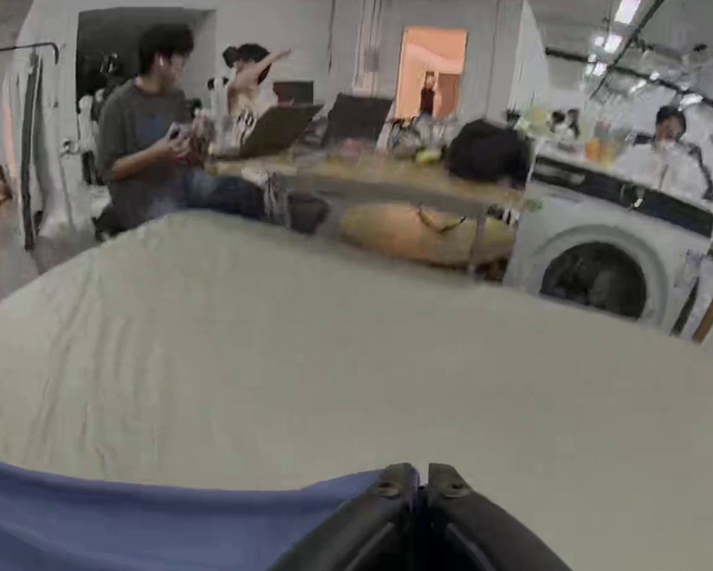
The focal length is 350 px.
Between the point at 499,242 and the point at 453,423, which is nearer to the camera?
the point at 453,423

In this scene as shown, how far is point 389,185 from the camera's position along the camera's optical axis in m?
0.855

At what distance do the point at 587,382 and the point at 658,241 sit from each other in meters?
0.603

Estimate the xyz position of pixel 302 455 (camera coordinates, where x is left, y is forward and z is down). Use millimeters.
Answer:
(65, 353, 185)

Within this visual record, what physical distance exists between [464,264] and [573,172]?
1.548ft

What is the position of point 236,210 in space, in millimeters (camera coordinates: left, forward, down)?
(503, 1389, -313)

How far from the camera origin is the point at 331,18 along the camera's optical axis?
4.779m

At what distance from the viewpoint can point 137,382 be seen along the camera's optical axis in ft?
1.431

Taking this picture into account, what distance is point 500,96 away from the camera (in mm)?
4759

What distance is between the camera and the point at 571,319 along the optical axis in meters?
0.606

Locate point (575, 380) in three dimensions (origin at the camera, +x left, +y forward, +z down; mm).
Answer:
(-334, 448, 144)

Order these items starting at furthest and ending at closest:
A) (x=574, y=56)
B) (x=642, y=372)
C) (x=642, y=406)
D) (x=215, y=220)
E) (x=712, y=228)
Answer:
(x=574, y=56), (x=215, y=220), (x=712, y=228), (x=642, y=372), (x=642, y=406)

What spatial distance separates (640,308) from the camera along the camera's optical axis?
814 mm

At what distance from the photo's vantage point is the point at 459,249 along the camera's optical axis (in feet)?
4.042

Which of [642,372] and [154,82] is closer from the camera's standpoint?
[642,372]

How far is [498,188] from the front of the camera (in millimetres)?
829

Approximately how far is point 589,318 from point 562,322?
0.277ft

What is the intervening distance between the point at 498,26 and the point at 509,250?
5412 mm

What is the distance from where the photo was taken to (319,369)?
0.478 meters

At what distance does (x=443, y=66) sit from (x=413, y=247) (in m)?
5.268

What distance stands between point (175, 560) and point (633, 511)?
471 mm

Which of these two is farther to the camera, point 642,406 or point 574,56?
point 574,56

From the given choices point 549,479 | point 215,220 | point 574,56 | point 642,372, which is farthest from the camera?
point 574,56
